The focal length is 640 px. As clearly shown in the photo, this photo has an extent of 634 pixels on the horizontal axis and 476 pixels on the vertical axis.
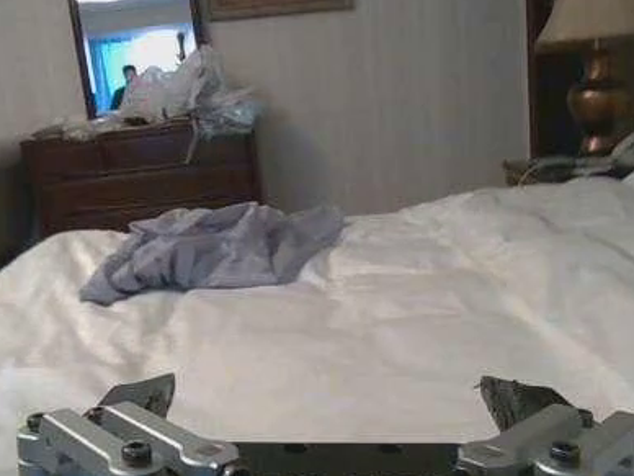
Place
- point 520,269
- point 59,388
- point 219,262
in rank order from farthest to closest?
point 219,262 → point 520,269 → point 59,388

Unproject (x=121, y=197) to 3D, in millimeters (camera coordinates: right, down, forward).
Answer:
(-996, -210, 3232)

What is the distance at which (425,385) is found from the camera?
2.426 feet

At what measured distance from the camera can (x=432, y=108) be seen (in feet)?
12.254

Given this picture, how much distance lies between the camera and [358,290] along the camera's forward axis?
111.6 centimetres

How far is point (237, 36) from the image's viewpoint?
3.586 m

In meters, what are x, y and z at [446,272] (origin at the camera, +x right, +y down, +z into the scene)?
(0.229, 0.060, 1.137)

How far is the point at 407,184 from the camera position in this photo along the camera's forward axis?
381.9 centimetres

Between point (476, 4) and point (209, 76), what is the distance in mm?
1589

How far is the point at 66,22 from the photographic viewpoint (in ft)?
11.505

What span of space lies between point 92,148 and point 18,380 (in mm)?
2524

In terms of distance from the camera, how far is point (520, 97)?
3.750 m

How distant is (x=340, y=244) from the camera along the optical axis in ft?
4.953

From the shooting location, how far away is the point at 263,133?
3705 mm

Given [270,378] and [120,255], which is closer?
[270,378]

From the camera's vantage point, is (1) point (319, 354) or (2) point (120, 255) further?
(2) point (120, 255)

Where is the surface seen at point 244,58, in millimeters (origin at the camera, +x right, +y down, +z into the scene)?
(-412, -1021, 3613)

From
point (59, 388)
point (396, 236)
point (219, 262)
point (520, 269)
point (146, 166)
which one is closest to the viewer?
point (59, 388)

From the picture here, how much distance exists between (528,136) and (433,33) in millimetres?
824

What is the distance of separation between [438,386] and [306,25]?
318.1cm

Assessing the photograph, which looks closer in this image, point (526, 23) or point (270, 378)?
point (270, 378)

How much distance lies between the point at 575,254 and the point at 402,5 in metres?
2.934

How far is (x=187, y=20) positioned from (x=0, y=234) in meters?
1.532
